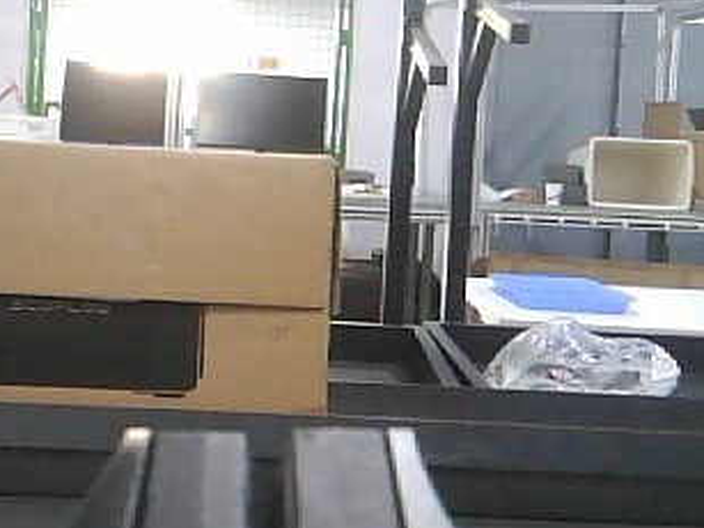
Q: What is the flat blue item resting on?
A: It is resting on a white surface.
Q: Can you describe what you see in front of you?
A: I see a workspace with a large cardboard box on the left, a clear plastic bag in a black tray on the right, and screens, metal posts and shelving behind them, with my gripper's fingers at the bottom.
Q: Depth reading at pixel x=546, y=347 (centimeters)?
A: About 182.0 centimeters from the camera.
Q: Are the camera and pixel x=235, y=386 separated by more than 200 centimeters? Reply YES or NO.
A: NO
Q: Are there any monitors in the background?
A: Yes, there are dark monitors in the background.
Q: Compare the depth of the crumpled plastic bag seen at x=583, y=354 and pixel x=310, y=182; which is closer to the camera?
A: pixel x=310, y=182
